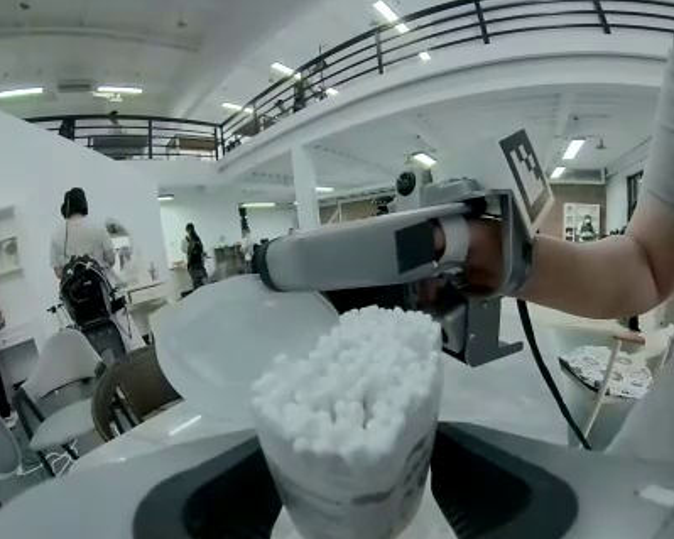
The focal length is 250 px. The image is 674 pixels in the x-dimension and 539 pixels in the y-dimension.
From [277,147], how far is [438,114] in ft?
8.011

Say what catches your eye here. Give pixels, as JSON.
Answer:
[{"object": "container", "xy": [352, 436]}]

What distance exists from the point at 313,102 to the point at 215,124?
98.96 inches

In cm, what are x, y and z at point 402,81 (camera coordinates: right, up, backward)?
(68.2, 207.5, -246.0)

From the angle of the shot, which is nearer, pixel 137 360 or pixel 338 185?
pixel 137 360

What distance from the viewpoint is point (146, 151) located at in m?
4.123

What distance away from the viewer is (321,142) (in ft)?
12.923

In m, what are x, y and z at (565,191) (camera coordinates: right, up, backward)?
(5.522, 2.088, -4.880)

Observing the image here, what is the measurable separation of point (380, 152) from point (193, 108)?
516.9 centimetres

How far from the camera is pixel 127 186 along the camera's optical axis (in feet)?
8.791

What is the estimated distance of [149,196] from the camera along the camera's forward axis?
2.916m

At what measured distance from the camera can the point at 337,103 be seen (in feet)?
9.851

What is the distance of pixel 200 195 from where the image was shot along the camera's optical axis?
5512 millimetres

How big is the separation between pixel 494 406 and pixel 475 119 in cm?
405.2

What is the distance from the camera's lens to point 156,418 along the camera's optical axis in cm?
42.2

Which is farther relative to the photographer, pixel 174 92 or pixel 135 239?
pixel 174 92

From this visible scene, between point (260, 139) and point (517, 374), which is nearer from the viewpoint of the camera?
point (517, 374)

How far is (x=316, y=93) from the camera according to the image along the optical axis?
11.462 feet
